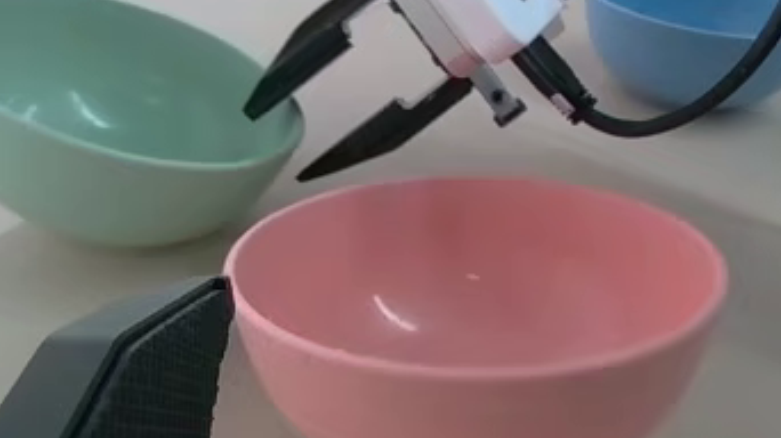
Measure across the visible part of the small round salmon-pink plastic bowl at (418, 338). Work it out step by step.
Actual size ≈ 11.0 cm
Edges: (243, 338), (704, 338)
Size in the image = 704 − 243 = 461 px
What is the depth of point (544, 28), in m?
0.307
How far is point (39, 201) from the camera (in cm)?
30.1
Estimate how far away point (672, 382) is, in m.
0.214
